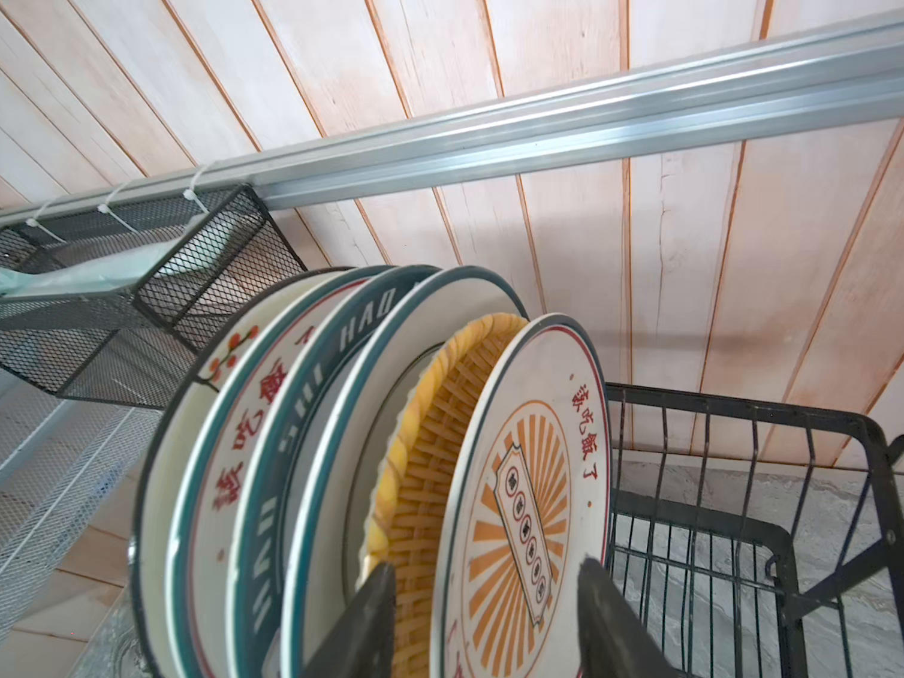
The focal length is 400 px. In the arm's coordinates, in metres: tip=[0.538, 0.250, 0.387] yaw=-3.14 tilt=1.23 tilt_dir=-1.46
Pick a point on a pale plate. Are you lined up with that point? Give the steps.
Pale plate: at (530, 478)
Spot straight below the gripper: (566, 669)
Offset right in the image ≈ 0.004 m
Offset up in the image ≈ 0.055 m
Image right, in the arm's axes = (cos(yaw), sin(yaw)) = (cos(-3.14), sin(-3.14)) = (-1.000, -0.002)
Image up, in the arm's axes = (-sin(yaw), cos(yaw)) = (0.002, -1.000)
Move = offset right × image right + offset up × image up = 0.004 × (-1.000, -0.002) + 0.055 × (0.002, -1.000) = (-0.004, -0.055) m
Goal = tip + move = (0.538, 0.250) + (-0.004, -0.055) = (0.534, 0.195) m
Distance to move = √((-0.004)² + (-0.055)²) = 0.055 m
Lined up (within 0.02 m)? 0.055 ≥ 0.02, so no
